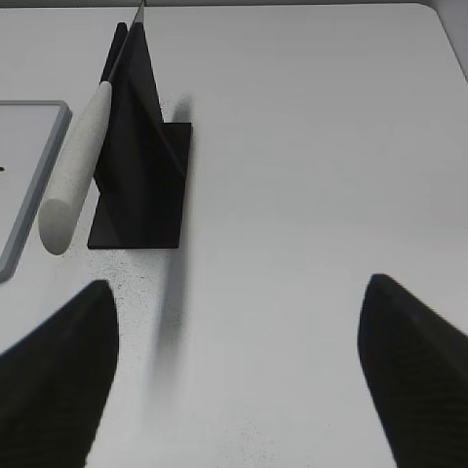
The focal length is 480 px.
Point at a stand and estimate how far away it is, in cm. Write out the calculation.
Pixel: (141, 166)
Edges: (133, 248), (151, 64)
Span in the image = √((151 - 133)² + (248 - 64)²) = 185 px
Actual span ≈ 16.8 cm
Distance = focal length · actual span / span in the image = 480 · 16.8 / 185 = 43.6 cm
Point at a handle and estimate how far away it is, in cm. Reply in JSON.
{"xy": [75, 175], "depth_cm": 26.7}
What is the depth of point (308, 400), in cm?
33.2
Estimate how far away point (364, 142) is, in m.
0.479
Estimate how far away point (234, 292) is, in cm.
38.2
